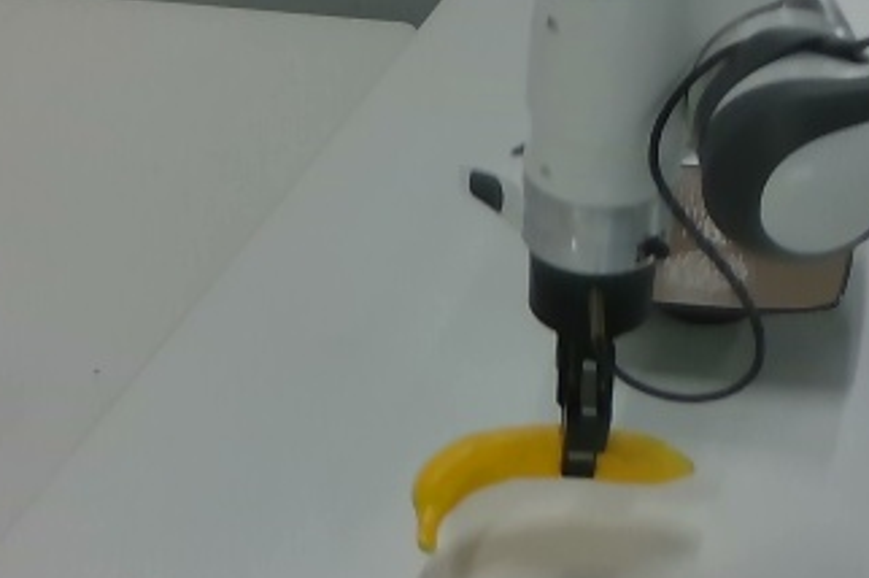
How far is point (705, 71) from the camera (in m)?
0.855
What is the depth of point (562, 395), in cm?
101.5
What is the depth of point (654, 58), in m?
0.838
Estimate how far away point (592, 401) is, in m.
0.972
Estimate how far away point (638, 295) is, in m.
0.955
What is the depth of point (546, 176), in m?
0.900
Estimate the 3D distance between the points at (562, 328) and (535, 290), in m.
0.028
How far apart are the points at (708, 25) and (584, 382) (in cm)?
22.7
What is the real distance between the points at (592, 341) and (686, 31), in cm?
20.1
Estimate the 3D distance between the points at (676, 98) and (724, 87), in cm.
3.8
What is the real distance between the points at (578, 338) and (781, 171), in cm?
20.8
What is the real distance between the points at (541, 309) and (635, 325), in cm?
5.6
